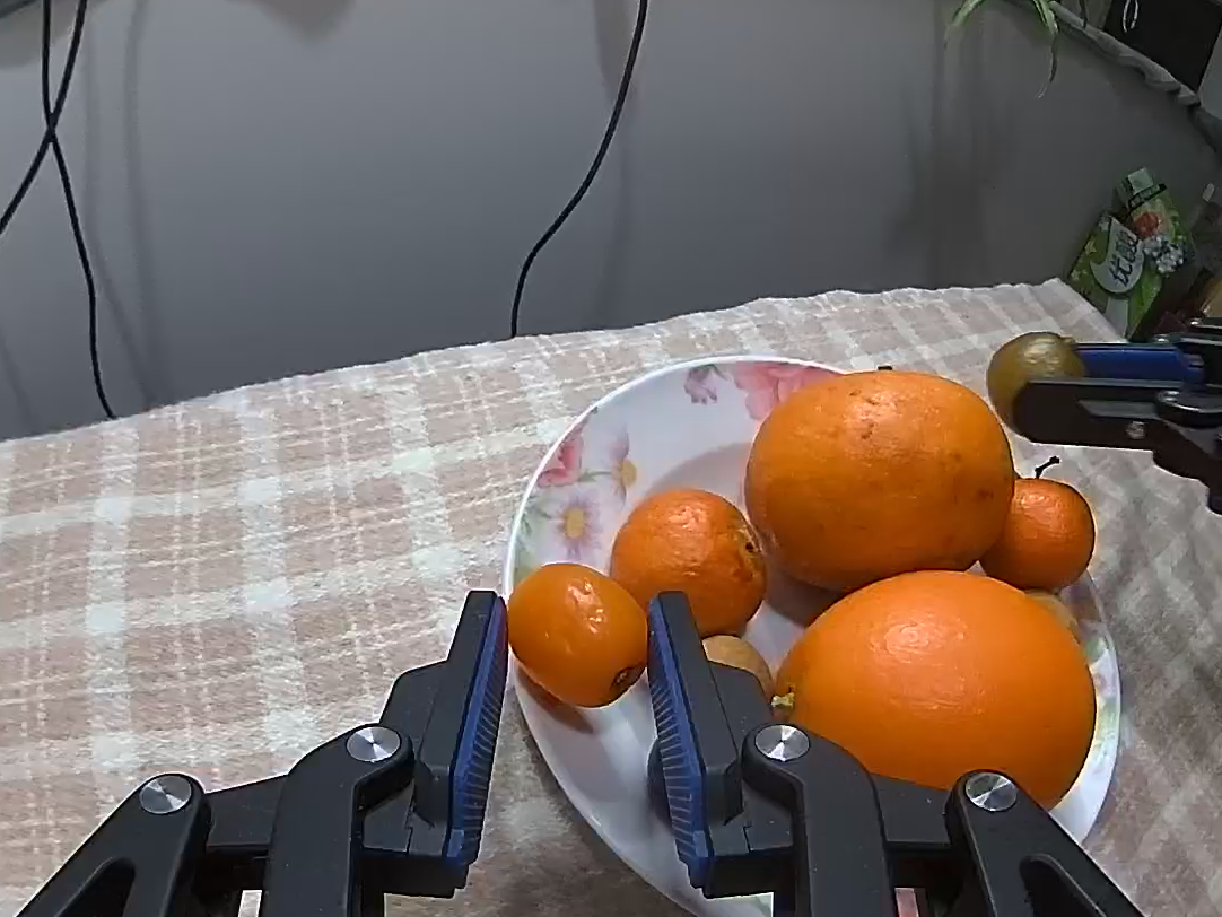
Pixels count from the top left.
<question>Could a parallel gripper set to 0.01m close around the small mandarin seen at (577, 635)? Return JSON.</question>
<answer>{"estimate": false}</answer>
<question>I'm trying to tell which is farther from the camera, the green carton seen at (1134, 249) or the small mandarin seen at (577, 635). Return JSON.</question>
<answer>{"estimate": "green carton"}</answer>
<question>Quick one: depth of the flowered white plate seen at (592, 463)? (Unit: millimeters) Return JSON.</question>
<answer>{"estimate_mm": 182}</answer>
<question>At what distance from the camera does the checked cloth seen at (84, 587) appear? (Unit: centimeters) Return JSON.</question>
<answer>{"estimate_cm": 16}</answer>
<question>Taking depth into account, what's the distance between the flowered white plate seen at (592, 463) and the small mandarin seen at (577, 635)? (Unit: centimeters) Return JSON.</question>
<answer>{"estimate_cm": 7}</answer>
